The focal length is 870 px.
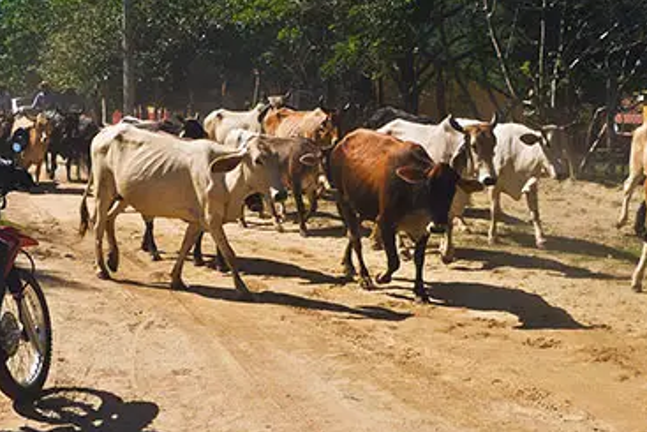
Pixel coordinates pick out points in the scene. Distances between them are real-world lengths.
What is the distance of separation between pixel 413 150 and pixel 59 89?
28622mm

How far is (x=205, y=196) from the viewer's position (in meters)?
9.32

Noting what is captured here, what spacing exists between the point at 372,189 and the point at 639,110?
27548 mm

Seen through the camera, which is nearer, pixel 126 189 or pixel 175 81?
pixel 126 189

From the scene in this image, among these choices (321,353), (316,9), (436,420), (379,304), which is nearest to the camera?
(436,420)

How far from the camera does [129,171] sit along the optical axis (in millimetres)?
9633

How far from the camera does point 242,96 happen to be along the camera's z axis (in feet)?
118

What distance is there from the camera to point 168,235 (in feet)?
43.6

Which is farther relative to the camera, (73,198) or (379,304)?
(73,198)

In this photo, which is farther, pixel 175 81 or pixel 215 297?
pixel 175 81

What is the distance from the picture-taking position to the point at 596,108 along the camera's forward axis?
2395cm

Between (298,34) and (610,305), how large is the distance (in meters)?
16.3

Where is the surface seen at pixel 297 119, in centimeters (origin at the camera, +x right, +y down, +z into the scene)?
(-53, -194, 1725)

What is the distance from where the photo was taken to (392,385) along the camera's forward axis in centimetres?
639

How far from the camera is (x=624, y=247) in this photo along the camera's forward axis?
41.5 ft

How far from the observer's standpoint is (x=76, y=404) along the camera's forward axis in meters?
5.66

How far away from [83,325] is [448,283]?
439 centimetres

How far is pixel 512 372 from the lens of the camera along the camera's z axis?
22.4 ft

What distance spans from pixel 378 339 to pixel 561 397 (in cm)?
186

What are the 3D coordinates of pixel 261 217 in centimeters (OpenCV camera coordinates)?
(-109, 3, 1515)

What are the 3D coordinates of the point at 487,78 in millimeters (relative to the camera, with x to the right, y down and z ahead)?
(4423, -3744, 23796)

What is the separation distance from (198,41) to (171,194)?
21.6m

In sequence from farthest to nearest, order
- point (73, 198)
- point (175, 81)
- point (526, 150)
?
1. point (175, 81)
2. point (73, 198)
3. point (526, 150)
